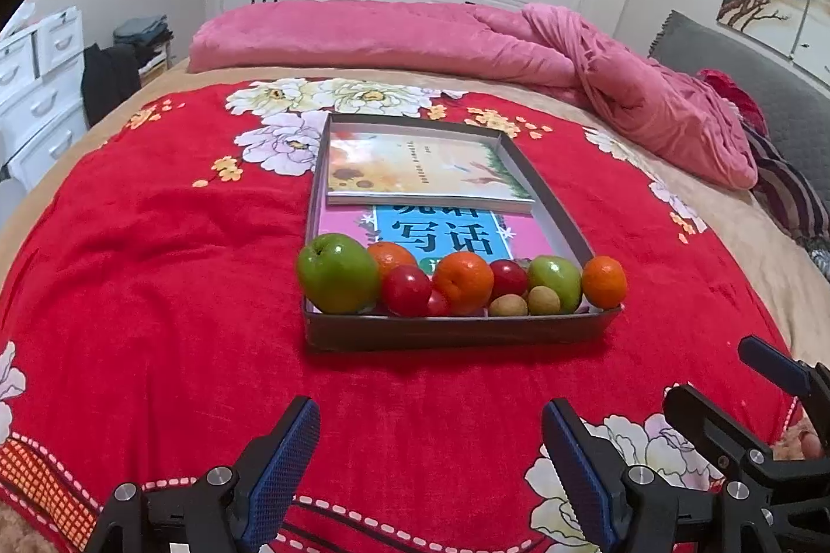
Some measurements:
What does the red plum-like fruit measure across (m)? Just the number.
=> 0.028
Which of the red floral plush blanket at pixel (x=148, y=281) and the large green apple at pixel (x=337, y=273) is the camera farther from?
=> red floral plush blanket
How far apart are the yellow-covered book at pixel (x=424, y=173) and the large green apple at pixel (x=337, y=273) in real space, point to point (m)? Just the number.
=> 0.208
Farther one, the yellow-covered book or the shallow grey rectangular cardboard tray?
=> yellow-covered book
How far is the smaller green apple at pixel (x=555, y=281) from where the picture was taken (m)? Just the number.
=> 0.242
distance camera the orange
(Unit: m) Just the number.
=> 0.221
